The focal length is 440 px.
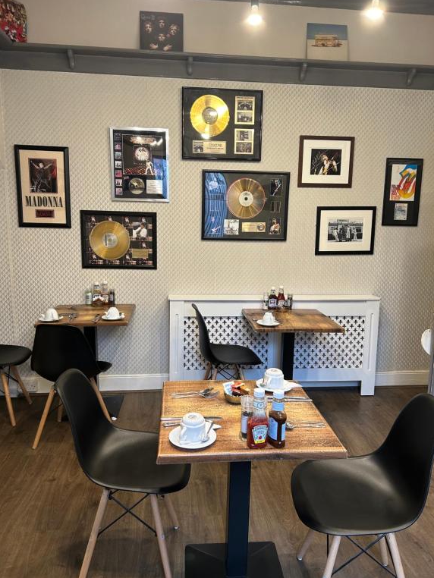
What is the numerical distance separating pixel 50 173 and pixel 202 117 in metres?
1.35

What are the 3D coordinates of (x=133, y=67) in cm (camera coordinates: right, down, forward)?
(-68, -181, 356)

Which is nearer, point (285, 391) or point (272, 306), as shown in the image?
point (285, 391)

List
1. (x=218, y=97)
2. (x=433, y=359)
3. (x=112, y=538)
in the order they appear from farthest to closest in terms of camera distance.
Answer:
(x=218, y=97), (x=433, y=359), (x=112, y=538)

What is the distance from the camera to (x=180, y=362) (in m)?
3.79

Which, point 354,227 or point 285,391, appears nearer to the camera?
point 285,391

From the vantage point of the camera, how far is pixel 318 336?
3.92m

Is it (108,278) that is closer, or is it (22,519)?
(22,519)

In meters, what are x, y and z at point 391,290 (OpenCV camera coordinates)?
(1.62, 0.01, 4.06)

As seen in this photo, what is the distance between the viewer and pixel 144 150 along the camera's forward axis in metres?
3.66

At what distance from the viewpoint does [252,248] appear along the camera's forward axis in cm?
389

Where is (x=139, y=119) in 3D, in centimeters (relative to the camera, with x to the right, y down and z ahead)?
(-65, -141, 363)

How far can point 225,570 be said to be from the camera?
183 cm

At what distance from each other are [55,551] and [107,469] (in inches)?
23.6

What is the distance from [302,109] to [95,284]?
233 centimetres

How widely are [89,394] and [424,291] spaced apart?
3.34m

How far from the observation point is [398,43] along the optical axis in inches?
149

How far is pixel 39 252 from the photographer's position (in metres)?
3.71

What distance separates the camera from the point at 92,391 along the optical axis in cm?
202

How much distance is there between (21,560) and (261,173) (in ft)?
10.3

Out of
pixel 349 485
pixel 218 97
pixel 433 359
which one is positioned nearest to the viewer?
pixel 349 485

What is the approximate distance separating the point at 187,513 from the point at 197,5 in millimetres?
3713

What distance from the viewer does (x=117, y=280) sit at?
3820 millimetres
